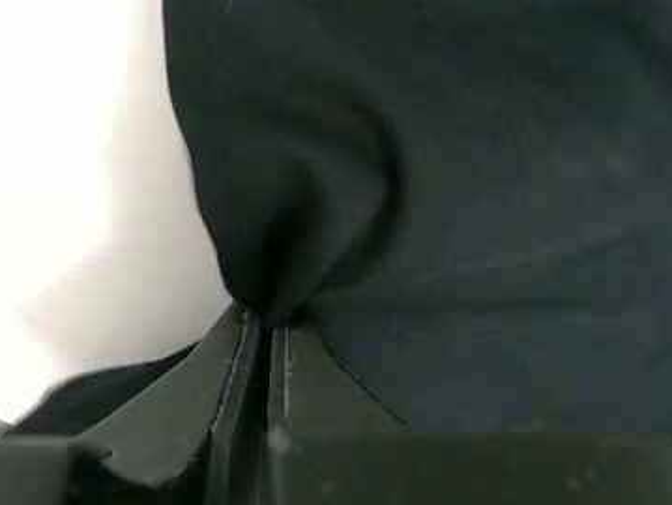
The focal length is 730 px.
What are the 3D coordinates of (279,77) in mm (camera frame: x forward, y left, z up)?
(135, 11, 33)

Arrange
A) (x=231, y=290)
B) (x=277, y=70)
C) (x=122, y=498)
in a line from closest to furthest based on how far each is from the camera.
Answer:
1. (x=122, y=498)
2. (x=277, y=70)
3. (x=231, y=290)

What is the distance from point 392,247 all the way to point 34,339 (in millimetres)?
91

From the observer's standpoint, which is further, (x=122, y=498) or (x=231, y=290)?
(x=231, y=290)

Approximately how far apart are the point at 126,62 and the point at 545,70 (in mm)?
84

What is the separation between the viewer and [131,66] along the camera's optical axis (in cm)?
15.0

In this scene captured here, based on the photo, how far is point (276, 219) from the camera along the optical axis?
0.15m

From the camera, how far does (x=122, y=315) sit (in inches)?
6.90

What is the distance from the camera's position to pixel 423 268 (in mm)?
154

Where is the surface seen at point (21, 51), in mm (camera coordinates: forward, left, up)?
(144, 64, 41)

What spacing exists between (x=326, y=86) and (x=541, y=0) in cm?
4.3

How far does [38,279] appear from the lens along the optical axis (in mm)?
167

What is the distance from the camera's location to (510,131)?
0.14 metres

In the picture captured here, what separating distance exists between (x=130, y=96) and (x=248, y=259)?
4.3 centimetres

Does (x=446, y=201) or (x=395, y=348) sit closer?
(x=446, y=201)

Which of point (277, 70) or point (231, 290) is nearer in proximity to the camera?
point (277, 70)

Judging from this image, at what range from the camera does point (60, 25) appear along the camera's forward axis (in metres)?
0.14

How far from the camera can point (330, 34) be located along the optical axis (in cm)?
13.4

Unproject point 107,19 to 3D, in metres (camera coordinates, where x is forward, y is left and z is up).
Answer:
(0.144, 0.046, 0.047)

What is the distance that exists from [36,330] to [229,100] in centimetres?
7.9

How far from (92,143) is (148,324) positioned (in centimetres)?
4.8

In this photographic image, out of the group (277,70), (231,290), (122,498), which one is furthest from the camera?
(231,290)

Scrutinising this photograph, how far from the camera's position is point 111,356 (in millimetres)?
180
